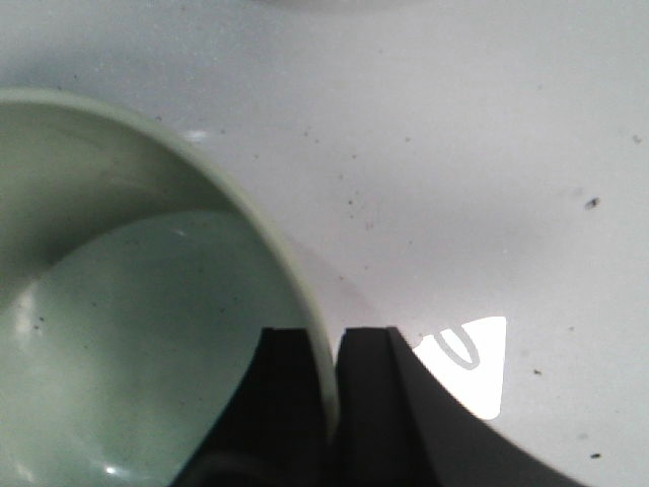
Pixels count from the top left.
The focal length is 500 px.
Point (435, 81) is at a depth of 0.153 m.
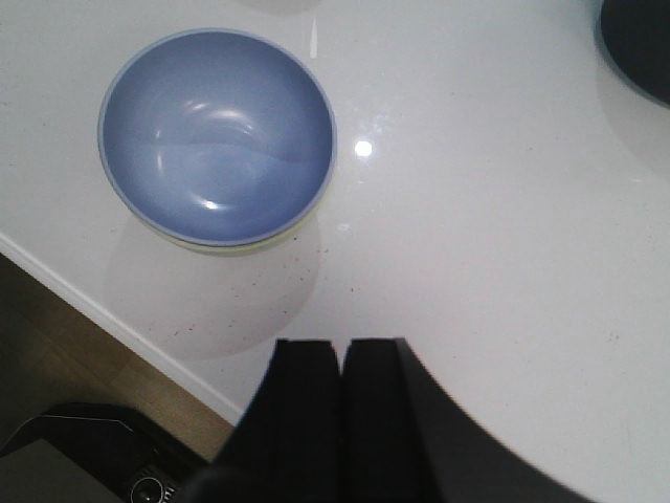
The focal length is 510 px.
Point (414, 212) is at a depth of 0.371 m.
